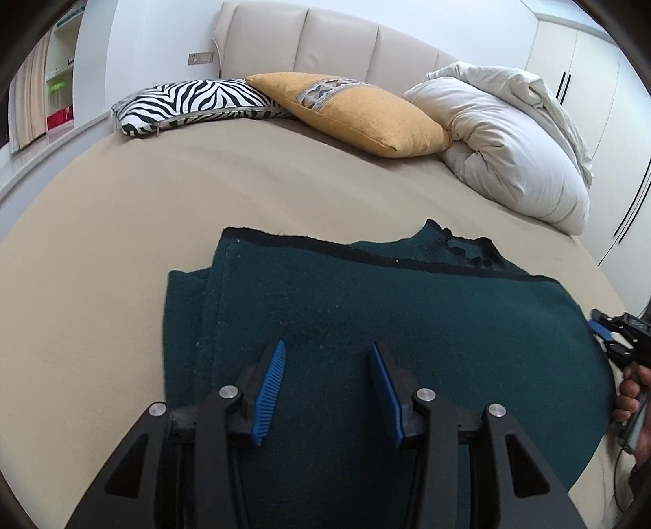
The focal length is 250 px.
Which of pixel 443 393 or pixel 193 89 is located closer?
pixel 443 393

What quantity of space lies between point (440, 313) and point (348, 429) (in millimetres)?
93

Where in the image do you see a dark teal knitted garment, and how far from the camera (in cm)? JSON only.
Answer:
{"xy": [386, 325], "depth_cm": 13.1}

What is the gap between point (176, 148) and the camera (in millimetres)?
259

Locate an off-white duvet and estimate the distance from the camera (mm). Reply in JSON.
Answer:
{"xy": [508, 138], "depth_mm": 321}

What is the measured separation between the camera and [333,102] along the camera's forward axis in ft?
1.102

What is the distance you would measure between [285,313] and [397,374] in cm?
6.2

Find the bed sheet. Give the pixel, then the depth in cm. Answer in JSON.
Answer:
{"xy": [121, 227], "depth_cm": 14.5}

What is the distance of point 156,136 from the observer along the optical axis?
287mm

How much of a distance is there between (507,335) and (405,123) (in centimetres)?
35.6

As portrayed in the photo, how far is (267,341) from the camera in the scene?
0.111m

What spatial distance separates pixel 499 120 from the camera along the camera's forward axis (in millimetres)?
334

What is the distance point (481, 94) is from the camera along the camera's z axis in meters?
0.377

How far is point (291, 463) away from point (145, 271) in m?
0.134

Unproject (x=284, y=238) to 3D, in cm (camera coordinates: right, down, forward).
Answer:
(-2.6, -2.8, 15.7)

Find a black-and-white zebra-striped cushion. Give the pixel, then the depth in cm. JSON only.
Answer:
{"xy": [187, 102], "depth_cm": 29.8}

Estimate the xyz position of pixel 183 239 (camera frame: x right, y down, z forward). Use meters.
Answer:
(-0.098, -0.030, 0.152)

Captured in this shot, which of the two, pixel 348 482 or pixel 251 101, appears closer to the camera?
pixel 348 482

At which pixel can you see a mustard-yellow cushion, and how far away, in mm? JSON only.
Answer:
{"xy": [365, 118], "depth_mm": 315}

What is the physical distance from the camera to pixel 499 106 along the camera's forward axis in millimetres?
345

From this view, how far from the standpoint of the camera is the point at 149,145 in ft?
0.860
